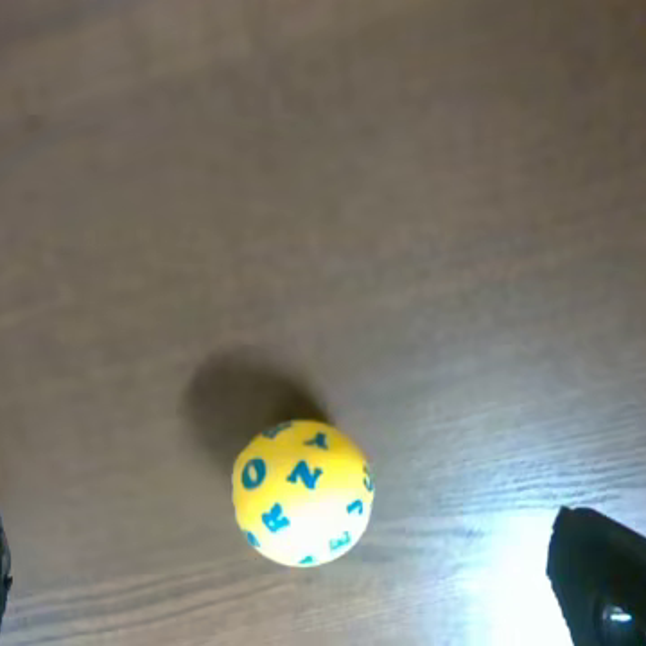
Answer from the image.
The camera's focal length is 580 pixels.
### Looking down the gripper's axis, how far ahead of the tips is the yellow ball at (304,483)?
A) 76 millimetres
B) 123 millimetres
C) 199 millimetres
B) 123 millimetres

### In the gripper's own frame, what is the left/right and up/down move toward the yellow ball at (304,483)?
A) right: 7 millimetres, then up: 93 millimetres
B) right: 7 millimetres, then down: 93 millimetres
B) right: 7 millimetres, then down: 93 millimetres

